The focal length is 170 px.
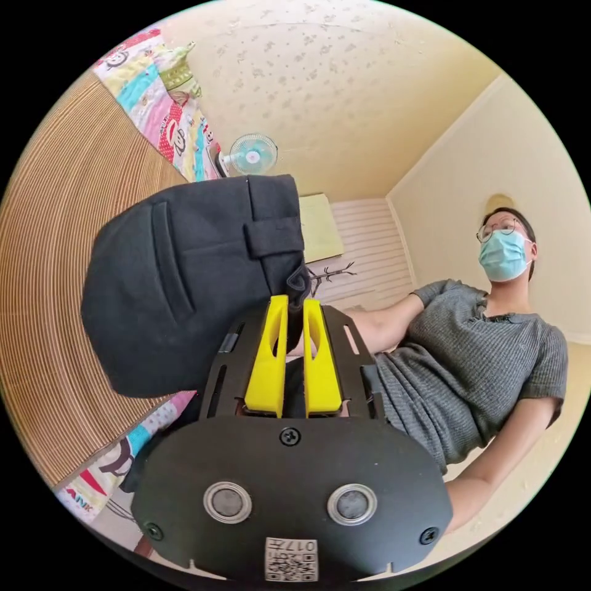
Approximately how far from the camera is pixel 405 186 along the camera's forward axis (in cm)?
199.7

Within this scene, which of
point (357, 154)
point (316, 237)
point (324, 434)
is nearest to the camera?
point (324, 434)

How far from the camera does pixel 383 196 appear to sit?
250.2cm

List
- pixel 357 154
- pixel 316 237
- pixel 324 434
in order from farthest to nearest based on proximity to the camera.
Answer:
1. pixel 316 237
2. pixel 357 154
3. pixel 324 434

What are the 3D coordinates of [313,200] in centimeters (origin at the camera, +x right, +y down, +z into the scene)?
(21.5, -144.6, 222.9)

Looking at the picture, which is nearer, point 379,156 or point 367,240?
point 379,156

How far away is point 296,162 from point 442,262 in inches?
87.01

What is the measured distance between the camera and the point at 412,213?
2094mm

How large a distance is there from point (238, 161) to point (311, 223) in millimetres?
1382

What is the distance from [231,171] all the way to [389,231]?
2.53m

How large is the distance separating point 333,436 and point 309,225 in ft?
8.05

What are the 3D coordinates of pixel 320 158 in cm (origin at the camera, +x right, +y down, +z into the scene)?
(23.7, -155.0, 149.2)

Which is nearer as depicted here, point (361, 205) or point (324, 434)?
point (324, 434)

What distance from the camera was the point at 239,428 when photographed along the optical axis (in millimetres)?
47

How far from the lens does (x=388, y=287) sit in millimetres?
2551

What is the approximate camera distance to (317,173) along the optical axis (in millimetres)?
1764

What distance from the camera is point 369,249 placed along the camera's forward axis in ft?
8.31

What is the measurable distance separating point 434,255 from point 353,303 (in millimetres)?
1417

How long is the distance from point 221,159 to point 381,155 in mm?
1758

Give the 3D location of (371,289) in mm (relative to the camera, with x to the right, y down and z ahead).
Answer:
(1126, -185, 2534)

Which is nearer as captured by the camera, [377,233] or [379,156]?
[379,156]

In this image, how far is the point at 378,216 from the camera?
254.1 centimetres

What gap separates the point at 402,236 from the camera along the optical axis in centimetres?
252.4
